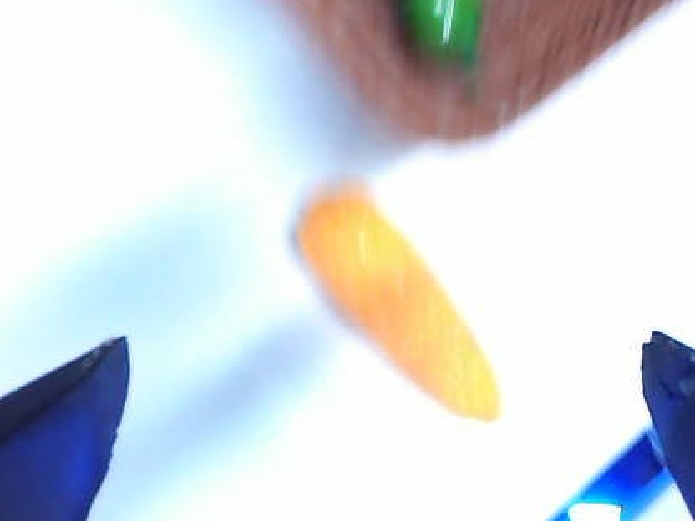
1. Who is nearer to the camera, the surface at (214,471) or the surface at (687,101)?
Going with the surface at (214,471).
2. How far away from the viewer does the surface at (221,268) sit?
Roughly 37.6 cm from the viewpoint.
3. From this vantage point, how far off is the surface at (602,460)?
That's 36.8 cm.
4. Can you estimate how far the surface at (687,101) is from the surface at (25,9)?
The distance is about 36.7 cm.
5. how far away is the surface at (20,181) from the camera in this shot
Depth: 38.5 cm.
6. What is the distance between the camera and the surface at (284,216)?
Its depth is about 38.3 cm.
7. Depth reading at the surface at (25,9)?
Roughly 40.9 cm from the viewpoint.
